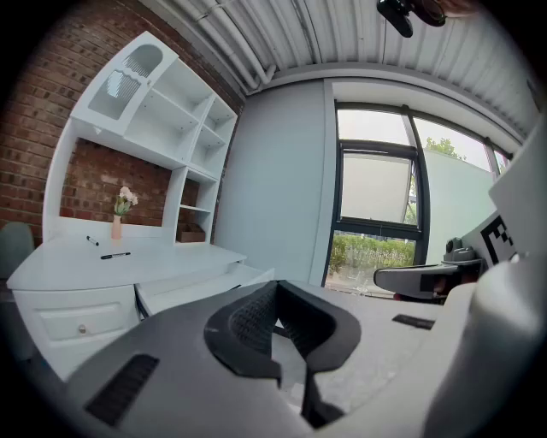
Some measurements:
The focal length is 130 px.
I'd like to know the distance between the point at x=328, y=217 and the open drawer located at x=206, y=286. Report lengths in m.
Straight line: 0.890 m.
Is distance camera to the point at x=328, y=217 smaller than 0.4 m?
No
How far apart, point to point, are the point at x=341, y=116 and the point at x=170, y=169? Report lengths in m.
Just about 1.904 m.
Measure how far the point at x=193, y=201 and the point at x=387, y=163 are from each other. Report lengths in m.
1.986 m or so.
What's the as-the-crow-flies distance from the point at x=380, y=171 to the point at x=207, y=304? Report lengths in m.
Best guess: 1.616 m.
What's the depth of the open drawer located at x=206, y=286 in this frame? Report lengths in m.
That's 0.555 m.
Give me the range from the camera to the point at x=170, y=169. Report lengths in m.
Its depth is about 0.784 m.
